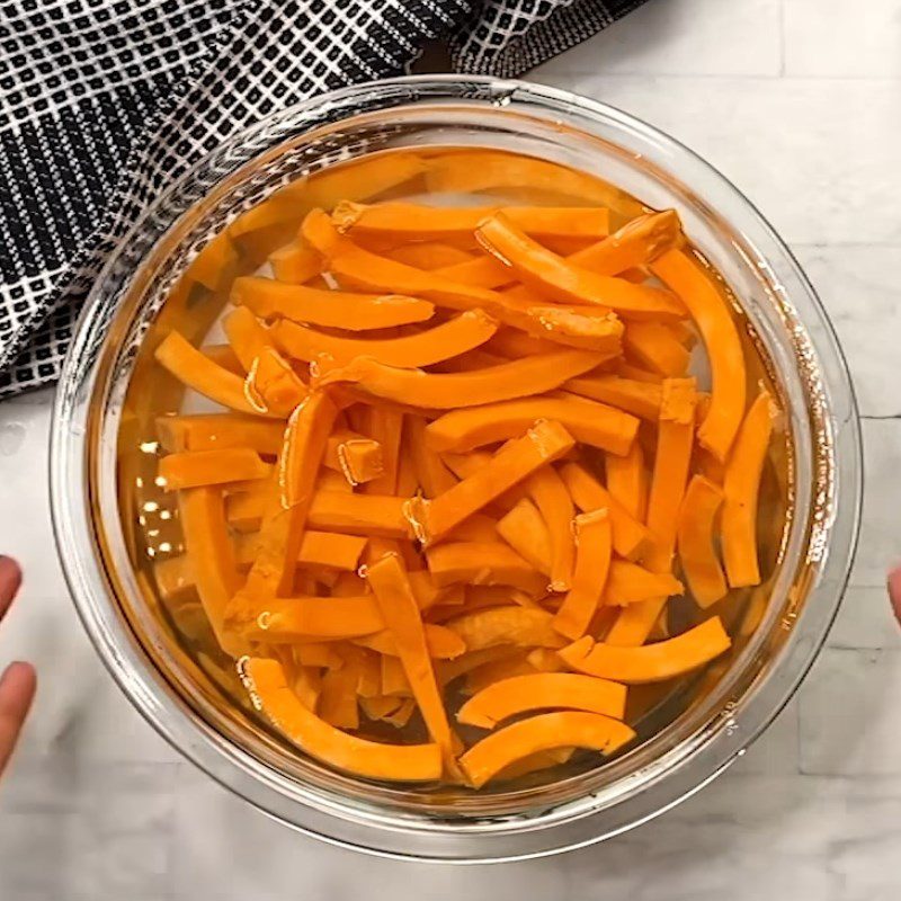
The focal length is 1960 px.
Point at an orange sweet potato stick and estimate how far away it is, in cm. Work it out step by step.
Pixel: (462, 382)
Edge pixels: (320, 384), (597, 364)
Apparent size = √((597 - 320)² + (384 - 364)²) = 278 px
Actual size ≈ 8.2 cm
Distance = focal length × actual size / apparent size = 1960 × 8.2 / 278 = 57.8 cm
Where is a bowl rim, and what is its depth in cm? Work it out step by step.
Pixel: (213, 740)
Edge pixels: (72, 594), (849, 397)
Apparent size = √((849 - 72)² + (594 - 397)²) = 802 px
Actual size ≈ 25.4 cm
Distance = focal length × actual size / apparent size = 1960 × 25.4 / 802 = 62.1 cm
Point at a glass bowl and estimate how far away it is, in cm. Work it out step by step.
Pixel: (237, 724)
Edge pixels: (68, 375), (845, 578)
Apparent size = √((845 - 68)² + (578 - 375)²) = 803 px
Actual size ≈ 25.6 cm
Distance = focal length × actual size / apparent size = 1960 × 25.6 / 803 = 62.5 cm
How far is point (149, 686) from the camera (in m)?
0.62
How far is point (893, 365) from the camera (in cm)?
66.8
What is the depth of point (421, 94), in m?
0.63
